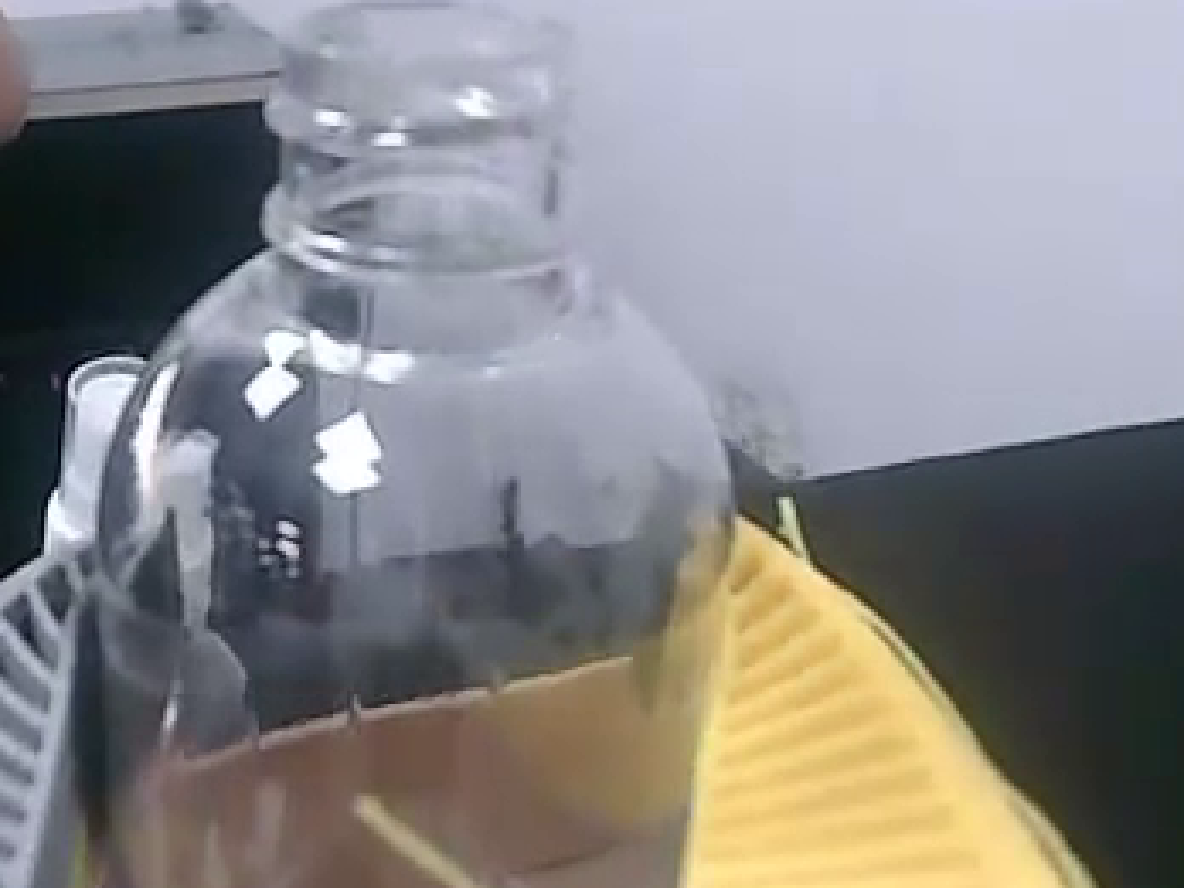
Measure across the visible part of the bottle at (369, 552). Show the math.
Real size ≈ 4.4 cm
Endpoints: (96, 552), (722, 552)
Size in pixels = 722 - 96 = 626 px
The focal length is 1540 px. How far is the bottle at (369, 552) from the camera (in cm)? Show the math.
Distance = focal length × real size / size in pixels = 1540 × 4.4 / 626 = 10.8 cm
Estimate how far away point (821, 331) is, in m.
1.26
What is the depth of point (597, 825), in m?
0.10
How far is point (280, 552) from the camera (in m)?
0.10
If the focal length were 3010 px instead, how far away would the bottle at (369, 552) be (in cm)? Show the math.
Distance = focal length × real size / size in pixels = 3010 × 4.4 / 626 = 21.2 cm
